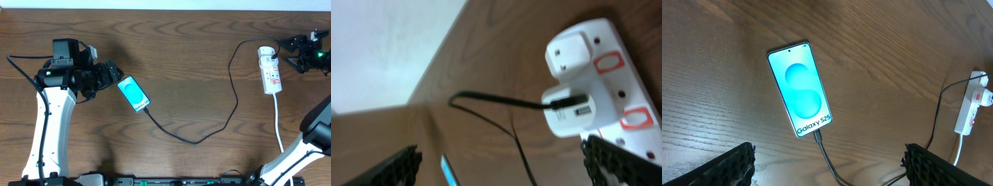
Query: the move, not forward, that aims the claw at the strip near (632, 97)? No need to be exact. Answer in a sentence.
Result: The planar move that aligns the end effector with the strip near (632, 97) is 12 cm right and 1 cm up.
Query: If the end effector travels 2.8 cm straight along where it's pointed, does it stop short of the strip near (632, 97)?
Result: Yep
